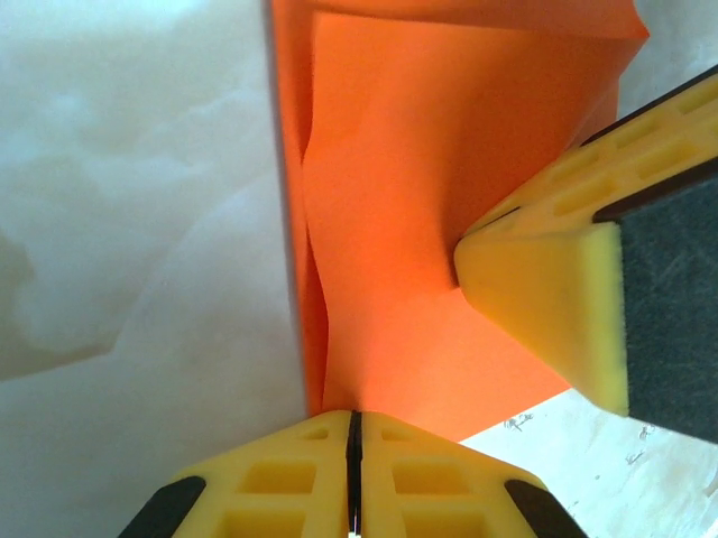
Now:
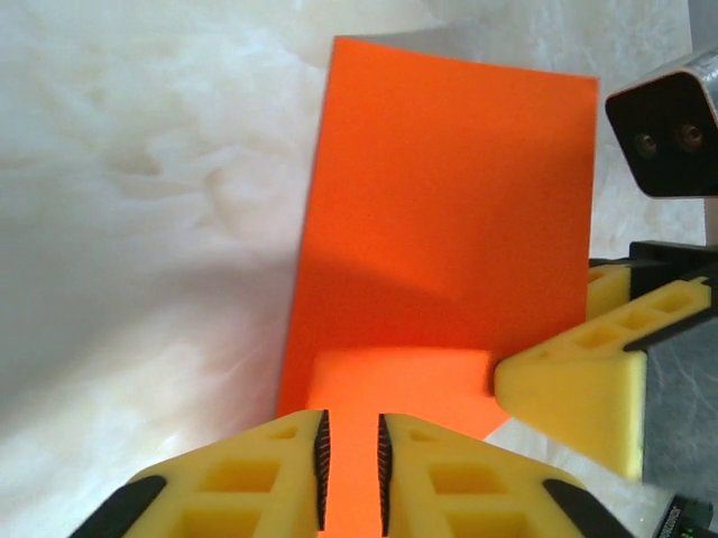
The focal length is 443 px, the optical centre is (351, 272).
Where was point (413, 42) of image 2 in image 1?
out of view
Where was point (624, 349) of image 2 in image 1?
moved
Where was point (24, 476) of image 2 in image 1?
out of view
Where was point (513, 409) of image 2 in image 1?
moved
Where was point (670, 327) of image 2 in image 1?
moved
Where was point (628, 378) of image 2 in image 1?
moved
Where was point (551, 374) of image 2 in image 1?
moved
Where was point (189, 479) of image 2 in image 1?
on the gripper
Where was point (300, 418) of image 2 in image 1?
on the gripper
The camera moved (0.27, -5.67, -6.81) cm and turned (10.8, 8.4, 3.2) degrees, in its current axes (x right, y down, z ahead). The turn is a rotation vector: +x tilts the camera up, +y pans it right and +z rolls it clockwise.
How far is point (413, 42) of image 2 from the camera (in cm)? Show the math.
Same point in image 1: out of view, so can't triangulate
Depth ≈ 18.5 cm
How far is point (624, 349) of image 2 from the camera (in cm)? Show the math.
Same point in image 1: it moved, so can't triangulate
Depth ≈ 11.1 cm
